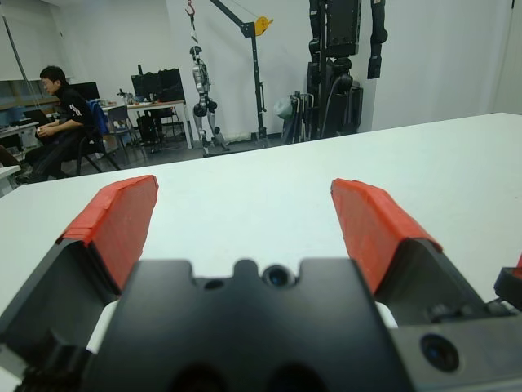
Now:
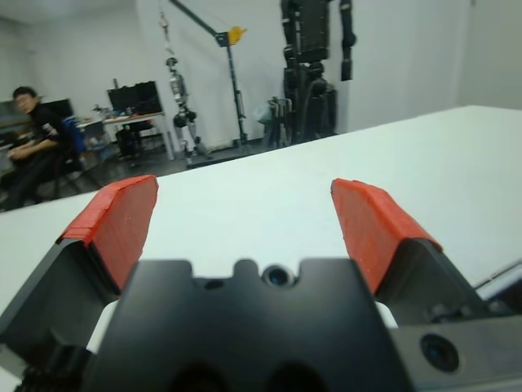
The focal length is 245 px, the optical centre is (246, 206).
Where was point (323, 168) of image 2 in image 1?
[338, 166]
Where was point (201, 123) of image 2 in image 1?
[220, 114]
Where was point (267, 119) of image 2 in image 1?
[287, 114]
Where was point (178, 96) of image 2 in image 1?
[199, 86]
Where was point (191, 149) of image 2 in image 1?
[209, 139]
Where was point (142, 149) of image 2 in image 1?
[162, 136]
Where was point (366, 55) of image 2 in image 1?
[396, 53]
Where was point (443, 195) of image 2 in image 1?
[458, 202]
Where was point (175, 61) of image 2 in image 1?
[200, 50]
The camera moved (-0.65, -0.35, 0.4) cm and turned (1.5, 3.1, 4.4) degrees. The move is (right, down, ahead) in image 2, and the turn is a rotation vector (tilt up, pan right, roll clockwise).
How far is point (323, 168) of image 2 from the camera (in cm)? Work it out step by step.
Same point in image 1: (338, 166)
Lens distortion: small
Without the rotation = (338, 166) rotated by (-1.5, -3.1, -4.4) degrees = (320, 167)
Disparity in x = 320 − 323 = -3 px, too small to triangulate
Depth ≈ 52.5 cm
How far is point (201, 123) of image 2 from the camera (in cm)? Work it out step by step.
Same point in image 1: (220, 114)
Lens distortion: small
Without the rotation = (220, 114) rotated by (-1.5, -3.1, -4.4) degrees = (200, 123)
Disparity in x = 200 − 201 = -1 px, too small to triangulate
Depth ≈ 359.3 cm
